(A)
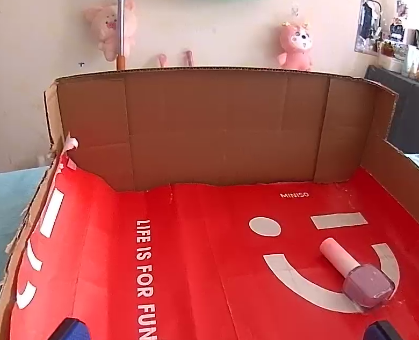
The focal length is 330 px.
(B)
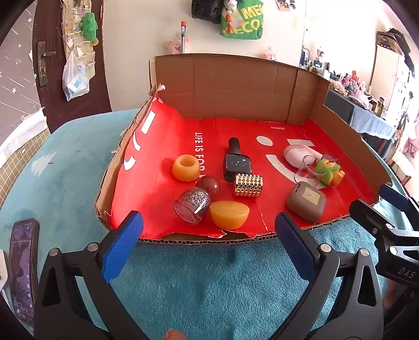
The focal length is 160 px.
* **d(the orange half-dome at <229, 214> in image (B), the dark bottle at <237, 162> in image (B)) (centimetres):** 7.6
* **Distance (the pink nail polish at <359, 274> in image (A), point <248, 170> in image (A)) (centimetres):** 18.0
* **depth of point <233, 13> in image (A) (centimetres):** 128.0
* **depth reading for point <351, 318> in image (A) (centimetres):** 22.0
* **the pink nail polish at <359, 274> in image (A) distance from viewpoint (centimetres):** 23.5
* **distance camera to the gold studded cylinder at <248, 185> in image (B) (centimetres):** 16.9
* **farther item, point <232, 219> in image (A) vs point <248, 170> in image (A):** point <248, 170> in image (A)
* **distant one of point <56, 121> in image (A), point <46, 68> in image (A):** point <46, 68> in image (A)
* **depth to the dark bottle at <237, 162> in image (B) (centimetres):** 19.7
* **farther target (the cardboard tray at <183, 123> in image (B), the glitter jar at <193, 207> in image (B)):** cardboard tray
